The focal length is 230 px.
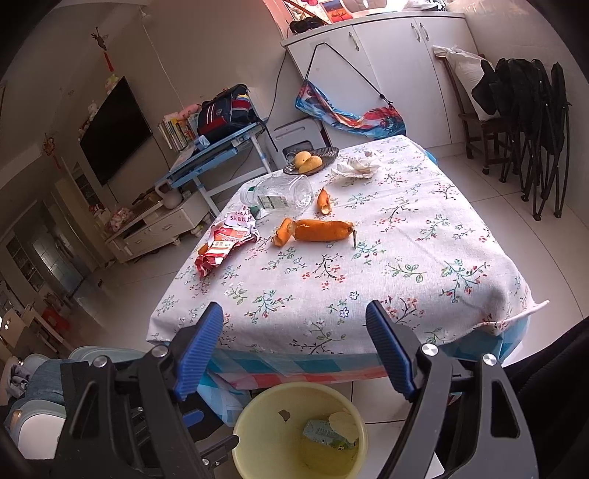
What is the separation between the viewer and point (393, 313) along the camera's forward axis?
0.176 metres

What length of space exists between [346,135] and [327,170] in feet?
2.905

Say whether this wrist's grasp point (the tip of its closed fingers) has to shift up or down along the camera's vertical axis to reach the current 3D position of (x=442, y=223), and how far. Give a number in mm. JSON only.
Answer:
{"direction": "up", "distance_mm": 64}

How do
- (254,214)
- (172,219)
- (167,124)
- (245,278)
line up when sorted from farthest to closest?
1. (172,219)
2. (167,124)
3. (254,214)
4. (245,278)

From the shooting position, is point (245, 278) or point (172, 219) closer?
point (245, 278)

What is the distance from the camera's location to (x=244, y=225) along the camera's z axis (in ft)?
1.263

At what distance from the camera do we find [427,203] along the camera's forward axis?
0.253 metres

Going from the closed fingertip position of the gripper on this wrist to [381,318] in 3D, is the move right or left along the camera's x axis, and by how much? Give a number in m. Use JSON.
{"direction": "right", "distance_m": 0.038}

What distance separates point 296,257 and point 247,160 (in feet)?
4.937

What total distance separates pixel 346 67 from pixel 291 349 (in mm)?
1348

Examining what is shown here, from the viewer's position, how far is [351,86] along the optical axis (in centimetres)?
100.9

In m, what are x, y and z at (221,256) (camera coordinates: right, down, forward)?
(-0.100, 0.012, 0.300)

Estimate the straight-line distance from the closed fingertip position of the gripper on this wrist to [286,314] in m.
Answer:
0.095

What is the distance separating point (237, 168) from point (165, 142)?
767 mm

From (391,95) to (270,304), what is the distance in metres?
1.336

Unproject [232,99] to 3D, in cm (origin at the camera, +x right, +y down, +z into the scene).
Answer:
(-35.4, -84.1, 105.6)

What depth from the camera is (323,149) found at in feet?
1.877

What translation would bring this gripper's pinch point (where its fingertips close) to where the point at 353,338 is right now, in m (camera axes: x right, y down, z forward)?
(0.054, 0.050, 0.069)

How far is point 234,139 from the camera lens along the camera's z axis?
111.3 cm

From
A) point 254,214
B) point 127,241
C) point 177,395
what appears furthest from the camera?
point 127,241

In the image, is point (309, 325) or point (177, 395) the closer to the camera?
point (177, 395)

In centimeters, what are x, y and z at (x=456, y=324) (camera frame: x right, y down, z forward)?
(14.7, 7.0, 15.9)

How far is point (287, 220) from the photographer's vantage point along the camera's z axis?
0.341 meters

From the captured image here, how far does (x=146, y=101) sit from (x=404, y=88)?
77.31 inches

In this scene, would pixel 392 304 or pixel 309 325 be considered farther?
pixel 309 325

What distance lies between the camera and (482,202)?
29.70 inches

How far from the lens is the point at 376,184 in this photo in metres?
0.354
